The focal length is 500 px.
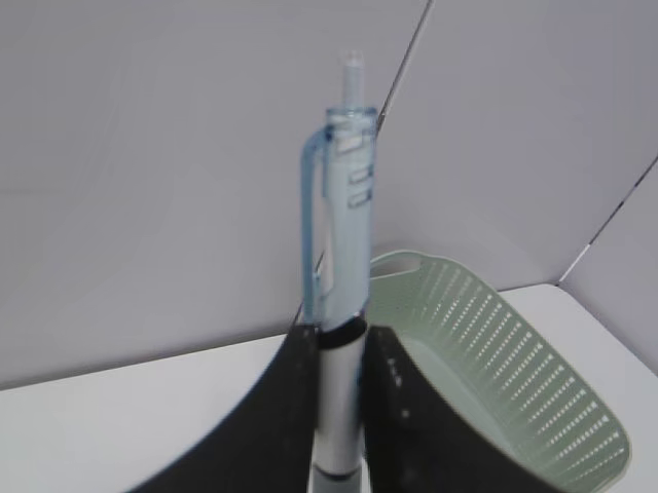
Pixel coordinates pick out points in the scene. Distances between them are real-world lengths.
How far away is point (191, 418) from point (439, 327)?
0.238 meters

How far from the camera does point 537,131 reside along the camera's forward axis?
1.358 ft

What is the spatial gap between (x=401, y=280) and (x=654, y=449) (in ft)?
0.921

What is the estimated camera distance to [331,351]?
0.340ft

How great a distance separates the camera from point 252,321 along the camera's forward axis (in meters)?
0.429

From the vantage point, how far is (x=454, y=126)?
0.365 meters

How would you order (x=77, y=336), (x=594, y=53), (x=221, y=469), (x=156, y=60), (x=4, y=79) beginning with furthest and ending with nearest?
(x=594, y=53), (x=77, y=336), (x=156, y=60), (x=4, y=79), (x=221, y=469)

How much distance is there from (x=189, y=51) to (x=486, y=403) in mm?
377

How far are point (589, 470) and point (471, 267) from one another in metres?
0.216

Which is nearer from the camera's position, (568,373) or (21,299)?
(21,299)

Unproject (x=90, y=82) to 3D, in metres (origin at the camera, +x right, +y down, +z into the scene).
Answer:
(-0.109, -0.066, 0.232)

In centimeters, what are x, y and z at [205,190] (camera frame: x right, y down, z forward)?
(-7.6, -2.3, 30.8)

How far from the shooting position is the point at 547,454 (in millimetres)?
401

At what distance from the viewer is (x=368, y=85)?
0.308 m

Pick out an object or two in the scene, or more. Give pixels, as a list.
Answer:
- pen [344,267]

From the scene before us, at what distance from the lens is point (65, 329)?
33.4 cm

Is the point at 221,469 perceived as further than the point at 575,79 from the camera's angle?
No

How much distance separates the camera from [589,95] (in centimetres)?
41.0
